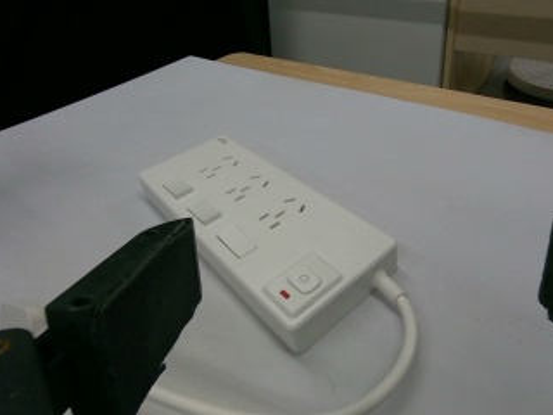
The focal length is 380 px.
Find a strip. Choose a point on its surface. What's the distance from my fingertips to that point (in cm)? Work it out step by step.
Where the fingertips would meet: at (364, 236), depth ≈ 11.2 cm
Strip: at (266, 236), depth ≈ 24.1 cm
Ahead = object depth - fingertip depth = 24.1 - 11.2 = 12.9 cm
Right of the fingertips ≈ -5.2 cm
Down from the fingertips ≈ 0.9 cm
Distance = sqrt(ahead^2 + right^2 + down^2) = sqrt(12.9^2 + (-5.2)^2 + 0.9^2) = 13.9 cm
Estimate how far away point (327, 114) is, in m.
0.418
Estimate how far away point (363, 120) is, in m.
0.404
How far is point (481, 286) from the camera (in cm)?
22.7
